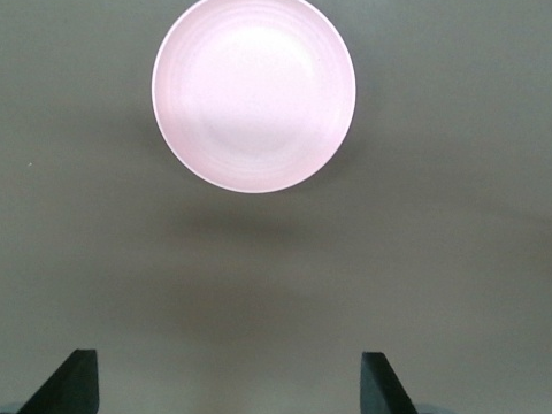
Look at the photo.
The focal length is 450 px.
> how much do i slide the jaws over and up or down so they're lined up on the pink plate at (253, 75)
To line the gripper up with the pink plate, it should move 4 millimetres to the right and 154 millimetres up.
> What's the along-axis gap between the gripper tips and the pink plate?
Moving straight along its axis, the tool tip reaches the level of the pink plate after 295 millimetres.
